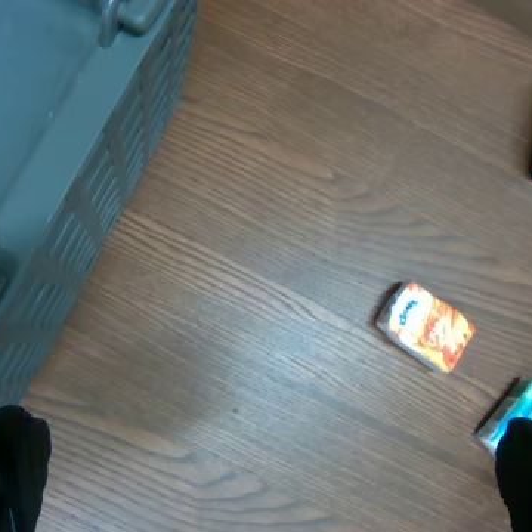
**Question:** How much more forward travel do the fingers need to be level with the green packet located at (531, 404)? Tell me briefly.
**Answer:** 10.5 inches in the pointing direction.

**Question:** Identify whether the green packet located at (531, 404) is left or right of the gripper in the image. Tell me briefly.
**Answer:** Right!

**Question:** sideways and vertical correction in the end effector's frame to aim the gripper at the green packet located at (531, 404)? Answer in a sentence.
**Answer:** Shift 9.4 inches right and 9.1 inches down.

